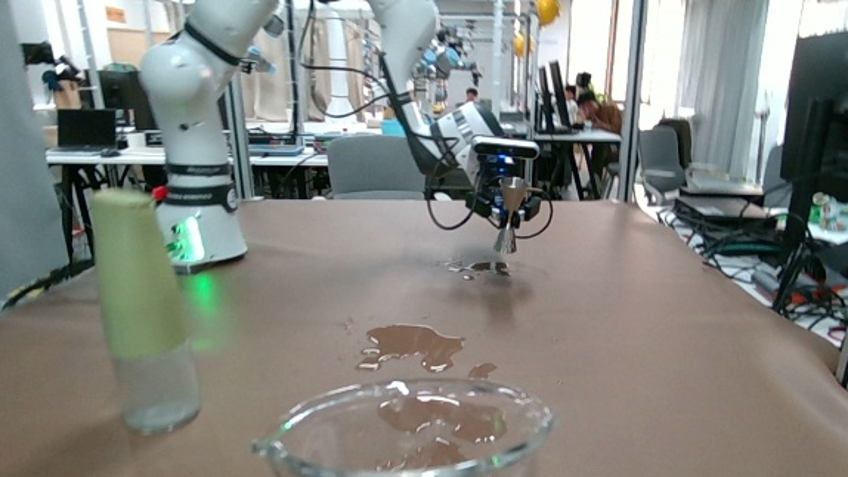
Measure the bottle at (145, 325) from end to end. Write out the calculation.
True span ~ 24.0 cm
Edges: (123, 189), (163, 430)
Span in pixels = sqrt((163 - 123)**2 + (430 - 189)**2) = 244 px
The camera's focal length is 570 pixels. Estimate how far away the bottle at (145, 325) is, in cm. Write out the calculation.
Distance from the camera = focal length * true span / span in pixels = 570 * 24.0 / 244 = 56.1 cm
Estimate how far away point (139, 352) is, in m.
0.543
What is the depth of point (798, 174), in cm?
110.6
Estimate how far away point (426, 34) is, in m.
1.021
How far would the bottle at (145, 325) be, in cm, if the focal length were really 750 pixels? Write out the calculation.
Distance from the camera = focal length * true span / span in pixels = 750 * 24.0 / 244 = 73.8 cm
